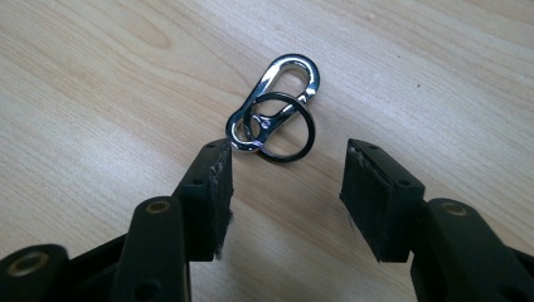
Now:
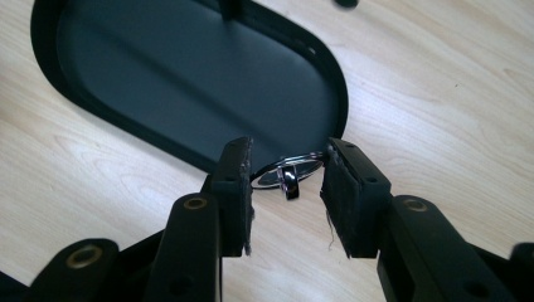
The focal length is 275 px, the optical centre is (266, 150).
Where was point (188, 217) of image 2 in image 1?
on the gripper
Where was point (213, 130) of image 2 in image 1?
out of view
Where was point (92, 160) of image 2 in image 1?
out of view
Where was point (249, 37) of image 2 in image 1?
out of view
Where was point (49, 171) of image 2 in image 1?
out of view
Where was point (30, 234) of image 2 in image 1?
out of view
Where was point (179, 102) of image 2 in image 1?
out of view
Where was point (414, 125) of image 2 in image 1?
out of view
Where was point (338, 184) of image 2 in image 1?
on the gripper
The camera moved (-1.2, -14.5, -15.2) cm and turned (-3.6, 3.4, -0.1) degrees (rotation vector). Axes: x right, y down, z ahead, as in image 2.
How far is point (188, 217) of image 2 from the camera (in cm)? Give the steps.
In image 1: it moves with the camera, so can't triangulate
Estimated depth ≈ 6.7 cm
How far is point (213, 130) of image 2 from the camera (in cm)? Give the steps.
In image 1: out of view, so can't triangulate
Estimated depth ≈ 26.8 cm
